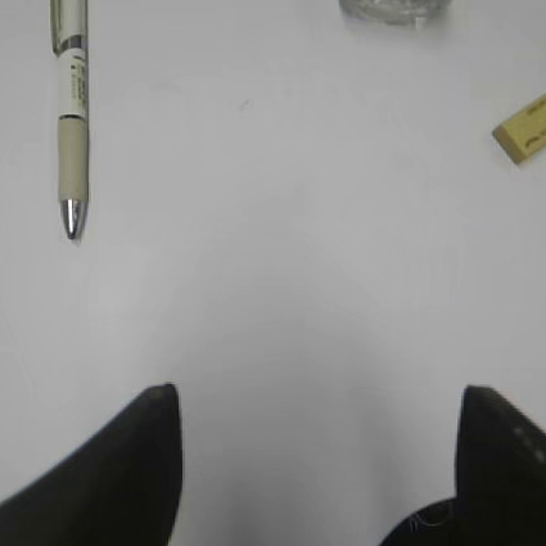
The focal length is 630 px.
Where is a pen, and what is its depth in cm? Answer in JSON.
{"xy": [63, 16], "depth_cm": 29.1}
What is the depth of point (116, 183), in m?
0.285
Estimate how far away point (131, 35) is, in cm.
30.1
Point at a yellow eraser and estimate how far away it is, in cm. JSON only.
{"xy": [542, 121], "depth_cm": 31.4}
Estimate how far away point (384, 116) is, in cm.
31.4
